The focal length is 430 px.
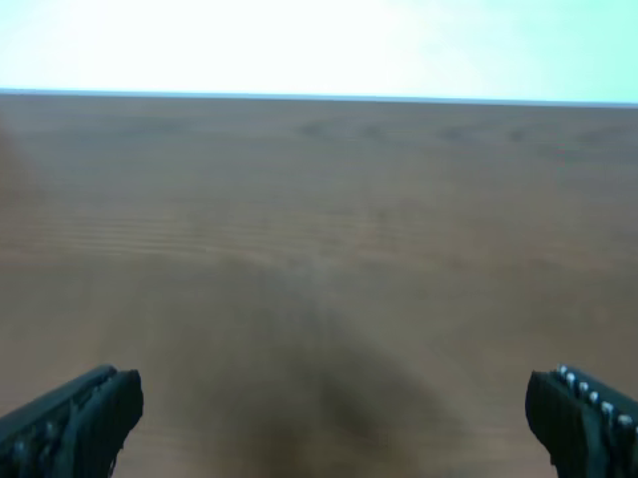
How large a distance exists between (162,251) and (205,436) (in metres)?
0.196

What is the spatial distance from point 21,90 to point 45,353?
52.0cm

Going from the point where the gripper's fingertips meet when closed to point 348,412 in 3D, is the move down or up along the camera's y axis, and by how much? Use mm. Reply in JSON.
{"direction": "down", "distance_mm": 94}

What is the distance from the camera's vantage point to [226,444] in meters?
0.303

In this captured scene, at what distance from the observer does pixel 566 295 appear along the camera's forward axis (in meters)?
0.390

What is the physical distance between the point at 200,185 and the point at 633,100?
664 mm

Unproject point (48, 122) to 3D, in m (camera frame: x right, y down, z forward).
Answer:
(-0.379, -0.163, 0.618)

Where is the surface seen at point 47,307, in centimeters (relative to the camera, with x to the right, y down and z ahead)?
(-24.0, 6.1, 38.9)

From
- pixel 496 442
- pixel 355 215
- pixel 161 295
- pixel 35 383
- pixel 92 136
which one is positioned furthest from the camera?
pixel 92 136

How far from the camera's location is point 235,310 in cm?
38.4

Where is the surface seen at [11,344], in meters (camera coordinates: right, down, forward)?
(-0.252, 0.087, 0.362)

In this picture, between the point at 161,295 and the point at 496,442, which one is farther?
the point at 161,295

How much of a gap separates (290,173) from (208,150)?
12.0cm

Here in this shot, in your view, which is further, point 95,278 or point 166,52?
point 166,52

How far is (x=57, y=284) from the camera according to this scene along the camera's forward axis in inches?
16.04

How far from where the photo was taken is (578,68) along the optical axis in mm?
619

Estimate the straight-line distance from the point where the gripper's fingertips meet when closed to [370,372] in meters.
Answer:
0.257

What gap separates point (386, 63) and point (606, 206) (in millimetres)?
353

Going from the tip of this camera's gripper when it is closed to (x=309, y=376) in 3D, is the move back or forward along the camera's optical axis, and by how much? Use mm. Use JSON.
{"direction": "forward", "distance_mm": 243}

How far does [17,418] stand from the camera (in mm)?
70

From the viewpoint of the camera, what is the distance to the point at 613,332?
14.18 inches

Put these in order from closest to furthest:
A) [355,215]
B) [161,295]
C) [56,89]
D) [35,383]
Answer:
[35,383]
[161,295]
[355,215]
[56,89]

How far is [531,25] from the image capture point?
58.4 centimetres

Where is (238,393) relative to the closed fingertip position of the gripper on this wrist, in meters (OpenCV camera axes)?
(-0.064, 0.083, 0.234)

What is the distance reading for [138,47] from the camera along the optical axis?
62.9 cm

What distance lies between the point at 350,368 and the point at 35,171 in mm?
456

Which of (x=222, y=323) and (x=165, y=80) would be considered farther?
(x=165, y=80)
